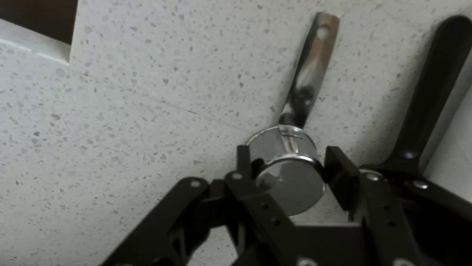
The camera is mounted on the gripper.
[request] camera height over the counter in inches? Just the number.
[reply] 6.5
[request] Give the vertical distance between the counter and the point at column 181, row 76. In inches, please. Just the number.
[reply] 0.0
